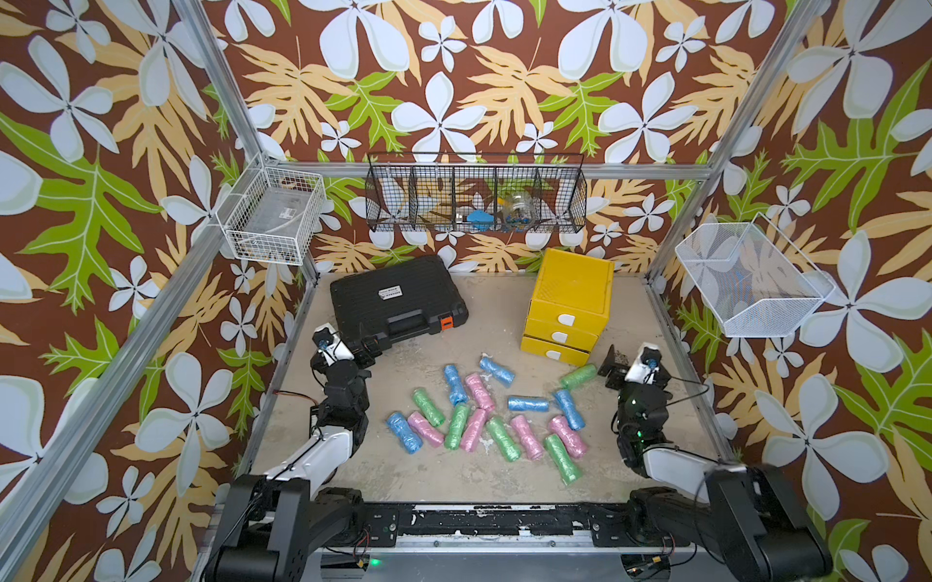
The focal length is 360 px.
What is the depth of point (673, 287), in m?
1.170
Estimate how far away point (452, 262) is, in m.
1.240
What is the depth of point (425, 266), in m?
1.189
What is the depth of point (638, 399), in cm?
66.2
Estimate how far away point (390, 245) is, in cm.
118.2
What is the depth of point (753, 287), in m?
0.834
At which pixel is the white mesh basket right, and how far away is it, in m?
(754, 281), 0.830 m
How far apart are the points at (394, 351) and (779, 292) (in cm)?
93.6
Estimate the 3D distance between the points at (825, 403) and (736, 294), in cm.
33.7
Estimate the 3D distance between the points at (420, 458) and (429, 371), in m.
0.237
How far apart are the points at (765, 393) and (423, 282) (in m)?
0.907
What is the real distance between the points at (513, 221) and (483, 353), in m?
0.380
